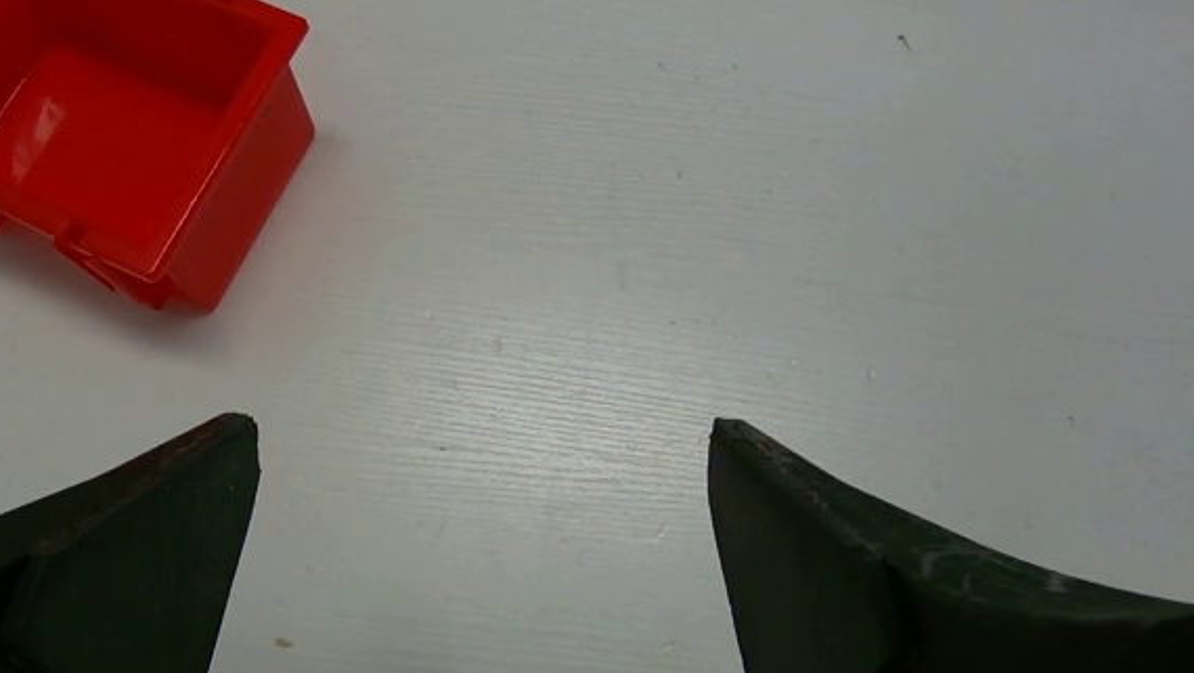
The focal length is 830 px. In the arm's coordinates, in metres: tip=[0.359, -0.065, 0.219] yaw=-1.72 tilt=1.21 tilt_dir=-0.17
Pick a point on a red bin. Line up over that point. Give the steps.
Red bin: pixel (101, 99)
Going straight down, the gripper lands at: (472, 540)
Error right in the image ≈ -0.185 m
Error up in the image ≈ 0.206 m
Image right, in the arm's axes = (cos(yaw), sin(yaw)) = (cos(-1.72), sin(-1.72)) = (-0.149, -0.989)
Image up, in the arm's axes = (-sin(yaw), cos(yaw)) = (0.989, -0.149)
Move = error right × image right + error up × image up = -0.185 × (-0.149, -0.989) + 0.206 × (0.989, -0.149) = (0.231, 0.152) m
Target = tip + move = (0.359, -0.065) + (0.231, 0.152) = (0.590, 0.087) m
Length of the move = √(0.231² + 0.152²) = 0.277 m
Lined up to begin with (within 0.02 m)? 0.277 ≥ 0.02, so no
